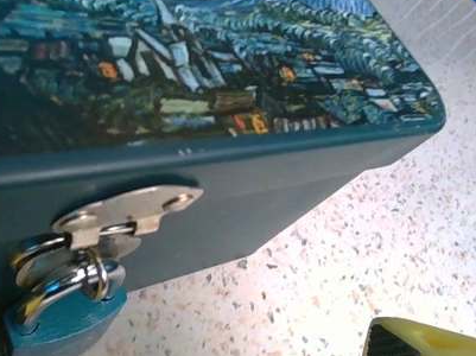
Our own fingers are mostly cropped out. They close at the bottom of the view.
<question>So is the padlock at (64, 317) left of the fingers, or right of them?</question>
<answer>left</answer>
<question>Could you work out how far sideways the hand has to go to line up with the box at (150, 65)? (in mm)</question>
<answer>5 mm to the left</answer>
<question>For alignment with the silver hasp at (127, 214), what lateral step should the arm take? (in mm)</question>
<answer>8 mm to the left</answer>
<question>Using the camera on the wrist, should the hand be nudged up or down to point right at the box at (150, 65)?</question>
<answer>up</answer>
